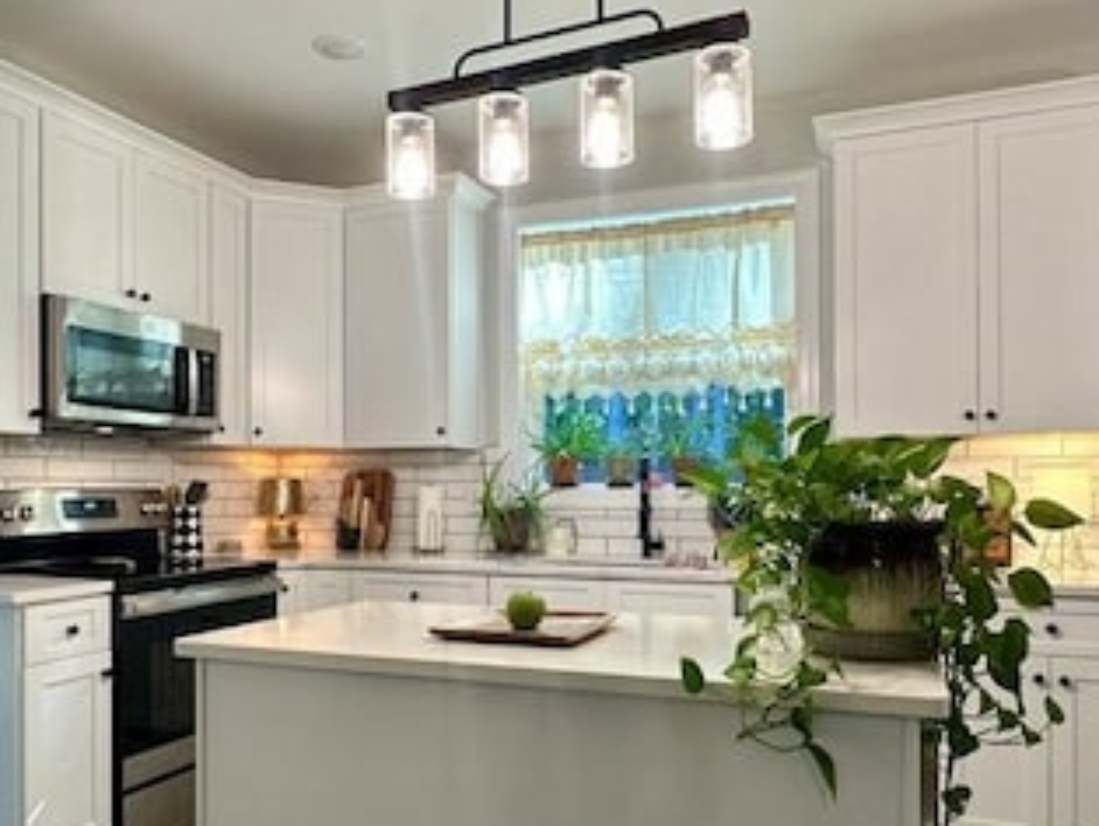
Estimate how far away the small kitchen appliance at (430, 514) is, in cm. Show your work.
Opposite edges: (431, 484), (430, 554)
Actual span ≈ 30.1 cm
Span in the image = sqrt((431 - 430)^2 + (554 - 484)^2) = 70 px
Focal length ≈ 1010 px
Distance = focal length * actual span / span in the image = 1010 * 30.1 / 70 = 434.3 cm
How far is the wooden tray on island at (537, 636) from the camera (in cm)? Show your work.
Opposite edges: (428, 630), (611, 630)
Actual span ≈ 33.8 cm
Span in the image = 611 - 428 = 183 px
Distance = focal length * actual span / span in the image = 1010 * 33.8 / 183 = 186.5 cm
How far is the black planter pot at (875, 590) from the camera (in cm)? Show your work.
Opposite edges: (875, 521), (875, 662)
Actual span ≈ 21.2 cm
Span in the image = 662 - 521 = 141 px
Distance = focal length * actual span / span in the image = 1010 * 21.2 / 141 = 151.9 cm
